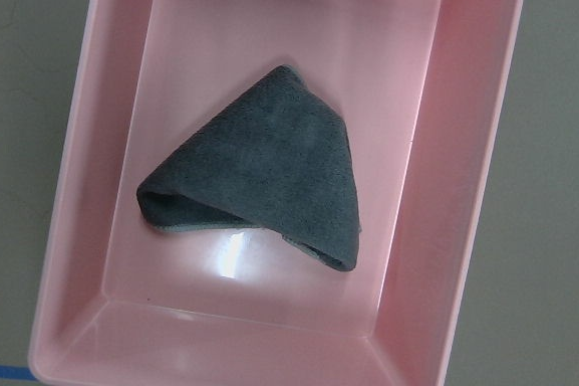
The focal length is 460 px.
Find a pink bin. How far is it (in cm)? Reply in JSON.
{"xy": [75, 156], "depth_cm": 26.8}
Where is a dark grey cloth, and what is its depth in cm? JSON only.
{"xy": [266, 164], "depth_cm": 34.1}
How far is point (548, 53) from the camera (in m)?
0.39
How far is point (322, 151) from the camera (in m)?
0.34
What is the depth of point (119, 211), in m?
0.36
